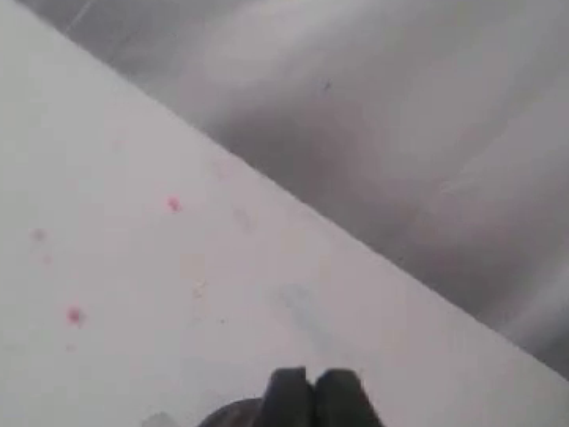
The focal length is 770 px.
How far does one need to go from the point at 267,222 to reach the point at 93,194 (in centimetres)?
23.1

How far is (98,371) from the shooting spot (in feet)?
1.476

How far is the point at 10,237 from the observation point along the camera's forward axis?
48.3 cm

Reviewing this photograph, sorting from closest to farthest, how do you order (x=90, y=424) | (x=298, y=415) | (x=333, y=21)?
(x=298, y=415) → (x=90, y=424) → (x=333, y=21)

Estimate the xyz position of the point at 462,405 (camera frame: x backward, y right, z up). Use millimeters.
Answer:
(-786, 181, -196)

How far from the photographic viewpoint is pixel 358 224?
904mm

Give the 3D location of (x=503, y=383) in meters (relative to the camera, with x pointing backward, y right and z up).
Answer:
(-0.914, 0.260, -0.202)

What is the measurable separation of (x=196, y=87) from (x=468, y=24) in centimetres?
28.7

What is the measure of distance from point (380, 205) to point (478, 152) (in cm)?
12.5

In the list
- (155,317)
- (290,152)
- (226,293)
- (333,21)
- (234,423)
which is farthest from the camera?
(290,152)

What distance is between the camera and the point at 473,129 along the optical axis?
85.2cm

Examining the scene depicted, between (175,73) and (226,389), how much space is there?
0.388m

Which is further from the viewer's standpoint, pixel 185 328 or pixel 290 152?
pixel 290 152

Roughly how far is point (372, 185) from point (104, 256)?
0.411 metres

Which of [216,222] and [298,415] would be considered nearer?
[298,415]

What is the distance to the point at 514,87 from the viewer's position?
828 millimetres

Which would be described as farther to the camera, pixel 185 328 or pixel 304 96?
pixel 304 96

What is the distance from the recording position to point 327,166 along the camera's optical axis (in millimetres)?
862

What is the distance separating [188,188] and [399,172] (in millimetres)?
270

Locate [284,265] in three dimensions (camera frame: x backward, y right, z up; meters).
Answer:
(-0.736, 0.000, -0.050)

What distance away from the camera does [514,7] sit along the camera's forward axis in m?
0.783

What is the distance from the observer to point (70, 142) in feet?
2.059

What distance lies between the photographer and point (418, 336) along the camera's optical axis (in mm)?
843
